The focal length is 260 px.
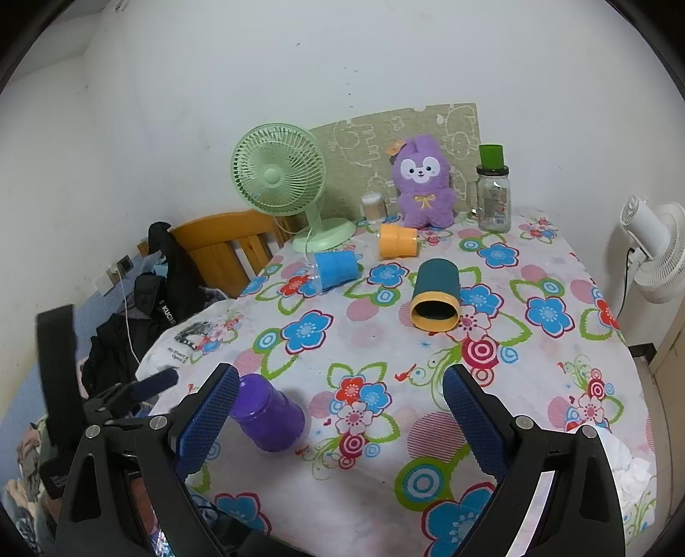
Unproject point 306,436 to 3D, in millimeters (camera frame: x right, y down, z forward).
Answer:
(-39, 160, 263)

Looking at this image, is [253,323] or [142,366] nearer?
[253,323]

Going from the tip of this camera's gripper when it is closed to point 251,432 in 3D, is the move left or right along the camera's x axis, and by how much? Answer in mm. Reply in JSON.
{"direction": "left", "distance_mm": 90}

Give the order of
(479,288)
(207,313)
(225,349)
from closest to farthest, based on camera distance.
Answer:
1. (479,288)
2. (225,349)
3. (207,313)

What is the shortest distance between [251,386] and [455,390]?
201 millimetres

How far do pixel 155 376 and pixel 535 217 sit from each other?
2.552 ft

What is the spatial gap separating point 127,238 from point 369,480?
5.207ft

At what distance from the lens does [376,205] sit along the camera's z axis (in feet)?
2.153

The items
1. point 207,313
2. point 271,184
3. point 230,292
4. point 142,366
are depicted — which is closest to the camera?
point 271,184

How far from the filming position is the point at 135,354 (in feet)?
2.558

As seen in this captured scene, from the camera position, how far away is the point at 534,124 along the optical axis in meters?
0.414

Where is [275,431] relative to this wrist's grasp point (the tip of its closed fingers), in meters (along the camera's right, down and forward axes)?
(-0.066, 0.101, 0.102)

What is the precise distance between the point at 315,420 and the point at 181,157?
0.984 m

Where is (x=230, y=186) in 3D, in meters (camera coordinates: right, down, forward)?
(-0.374, -0.360, 0.785)

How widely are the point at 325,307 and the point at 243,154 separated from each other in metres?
0.376

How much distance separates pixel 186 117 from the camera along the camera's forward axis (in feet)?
2.114

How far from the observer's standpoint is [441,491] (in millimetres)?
176

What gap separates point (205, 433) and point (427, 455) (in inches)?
8.57

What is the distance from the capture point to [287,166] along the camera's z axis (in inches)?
19.08

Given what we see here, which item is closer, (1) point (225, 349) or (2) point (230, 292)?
(1) point (225, 349)

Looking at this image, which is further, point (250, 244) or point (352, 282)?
point (250, 244)

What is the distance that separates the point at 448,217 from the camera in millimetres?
556

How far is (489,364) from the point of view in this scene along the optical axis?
10.60 inches

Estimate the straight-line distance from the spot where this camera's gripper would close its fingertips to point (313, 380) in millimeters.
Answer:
216

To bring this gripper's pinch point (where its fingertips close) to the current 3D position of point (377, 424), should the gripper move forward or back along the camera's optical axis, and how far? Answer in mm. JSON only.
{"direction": "forward", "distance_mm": 126}

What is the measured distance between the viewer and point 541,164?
46.7 cm

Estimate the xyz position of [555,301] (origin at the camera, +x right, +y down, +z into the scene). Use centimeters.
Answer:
(32.3, 1.2, 30.1)
